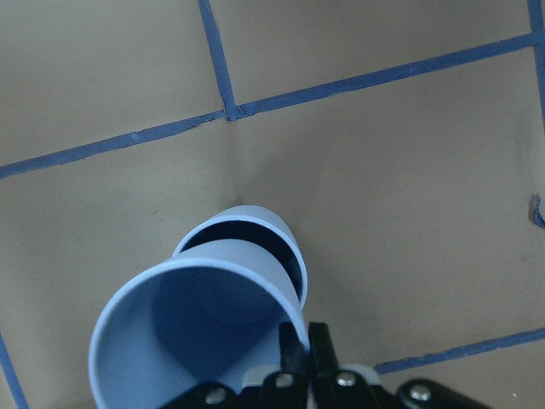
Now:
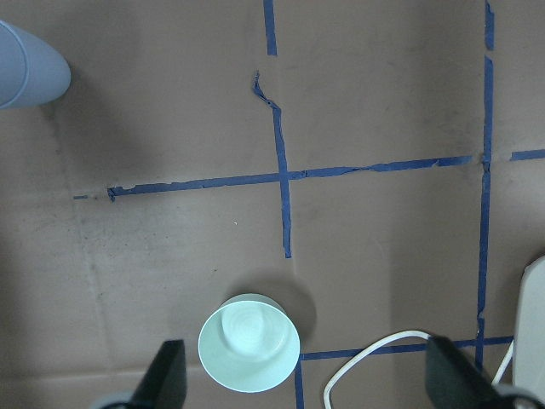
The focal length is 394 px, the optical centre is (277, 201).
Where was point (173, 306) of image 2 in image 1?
out of view
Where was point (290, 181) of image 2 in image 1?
out of view
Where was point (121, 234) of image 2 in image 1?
out of view
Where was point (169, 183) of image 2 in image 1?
[422, 356]
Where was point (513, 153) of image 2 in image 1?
out of view
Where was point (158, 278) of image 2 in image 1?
out of view
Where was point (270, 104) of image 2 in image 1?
out of view
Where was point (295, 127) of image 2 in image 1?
out of view
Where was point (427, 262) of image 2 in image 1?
out of view
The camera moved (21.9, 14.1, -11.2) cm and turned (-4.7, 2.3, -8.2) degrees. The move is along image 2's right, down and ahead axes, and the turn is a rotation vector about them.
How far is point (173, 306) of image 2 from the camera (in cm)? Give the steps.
In image 1: out of view, so can't triangulate
Depth by eye ≈ 49.6 cm
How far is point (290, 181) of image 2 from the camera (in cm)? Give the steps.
In image 1: out of view, so can't triangulate
Depth by eye ≈ 46.2 cm
